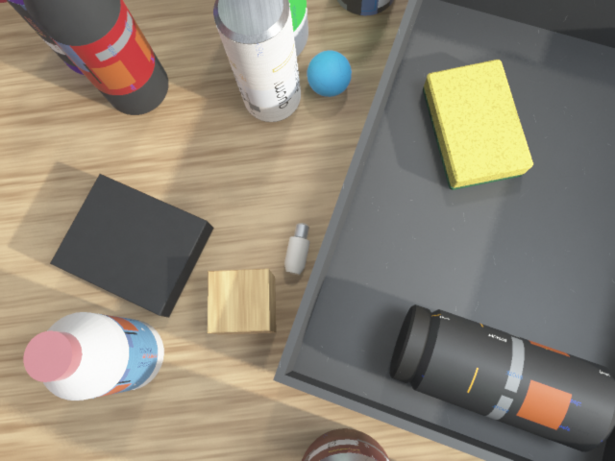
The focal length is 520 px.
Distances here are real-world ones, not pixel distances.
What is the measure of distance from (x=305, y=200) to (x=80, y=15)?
222 mm

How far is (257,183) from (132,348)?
17.8 cm

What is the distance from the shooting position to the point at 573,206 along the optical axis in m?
0.449

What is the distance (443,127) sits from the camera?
1.452 feet

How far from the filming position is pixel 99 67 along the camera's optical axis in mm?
409

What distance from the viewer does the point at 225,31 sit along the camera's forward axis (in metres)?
0.357

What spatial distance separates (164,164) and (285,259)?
0.478 feet

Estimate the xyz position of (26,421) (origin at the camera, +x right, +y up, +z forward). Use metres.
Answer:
(-0.233, -0.158, 0.435)

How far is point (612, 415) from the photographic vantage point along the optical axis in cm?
35.2

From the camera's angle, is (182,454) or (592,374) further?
(182,454)

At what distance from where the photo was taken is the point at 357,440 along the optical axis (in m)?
0.366

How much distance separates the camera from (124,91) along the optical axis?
448 mm

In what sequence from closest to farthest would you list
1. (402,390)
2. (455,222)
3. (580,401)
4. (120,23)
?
(580,401)
(120,23)
(402,390)
(455,222)

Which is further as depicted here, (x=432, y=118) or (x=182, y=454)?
(x=432, y=118)

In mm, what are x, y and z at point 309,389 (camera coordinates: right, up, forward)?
(2, -108, 357)

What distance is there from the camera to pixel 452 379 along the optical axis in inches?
14.41

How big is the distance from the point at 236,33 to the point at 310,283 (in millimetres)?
179
